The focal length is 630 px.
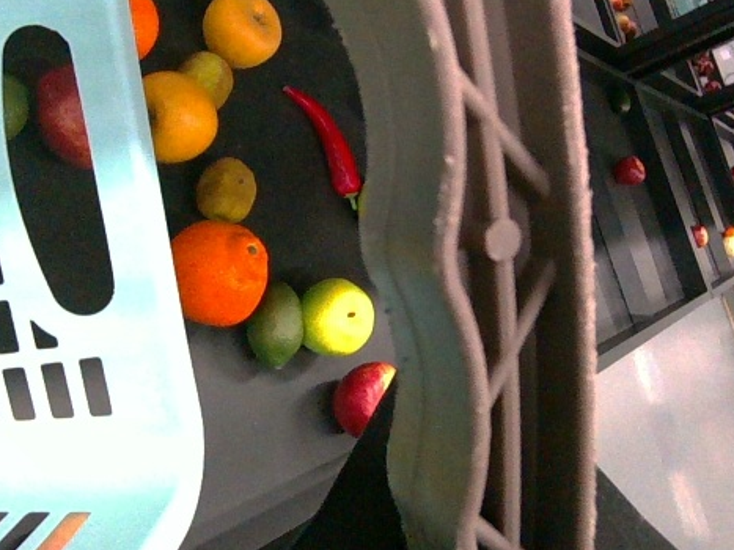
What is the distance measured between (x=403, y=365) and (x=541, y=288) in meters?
0.02

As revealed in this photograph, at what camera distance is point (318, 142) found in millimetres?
712

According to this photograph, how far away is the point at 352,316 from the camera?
0.60 meters

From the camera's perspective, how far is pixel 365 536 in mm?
67

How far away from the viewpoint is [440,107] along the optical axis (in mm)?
62

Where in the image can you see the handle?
[58,173]

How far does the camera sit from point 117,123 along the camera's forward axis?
21.9 cm

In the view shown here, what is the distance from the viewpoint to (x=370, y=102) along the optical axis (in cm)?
6.9

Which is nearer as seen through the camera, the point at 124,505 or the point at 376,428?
the point at 376,428

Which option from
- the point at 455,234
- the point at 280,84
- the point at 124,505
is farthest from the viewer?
the point at 280,84

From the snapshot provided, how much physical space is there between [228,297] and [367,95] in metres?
0.47

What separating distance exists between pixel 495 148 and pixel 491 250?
0.035 ft

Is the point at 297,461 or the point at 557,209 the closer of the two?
the point at 557,209

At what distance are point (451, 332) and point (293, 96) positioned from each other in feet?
2.19

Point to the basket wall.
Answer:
(30, 252)

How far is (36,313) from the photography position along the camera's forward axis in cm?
24.7

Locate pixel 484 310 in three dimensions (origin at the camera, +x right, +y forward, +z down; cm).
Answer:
(1.3, 6.8, 0.4)

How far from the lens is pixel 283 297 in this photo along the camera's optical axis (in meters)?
0.57

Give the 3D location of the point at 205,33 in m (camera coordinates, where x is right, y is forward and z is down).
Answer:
(-0.163, 0.625, -0.244)
